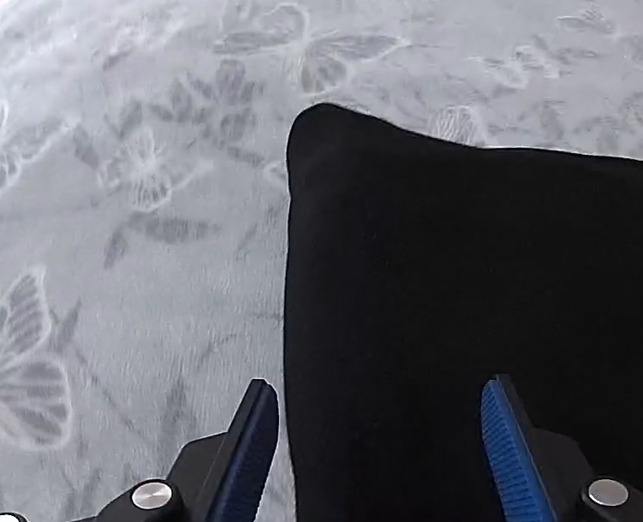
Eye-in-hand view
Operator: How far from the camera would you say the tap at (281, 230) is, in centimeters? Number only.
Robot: not in view
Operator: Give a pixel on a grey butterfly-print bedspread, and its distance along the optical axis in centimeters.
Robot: (36, 243), 27.8 centimeters
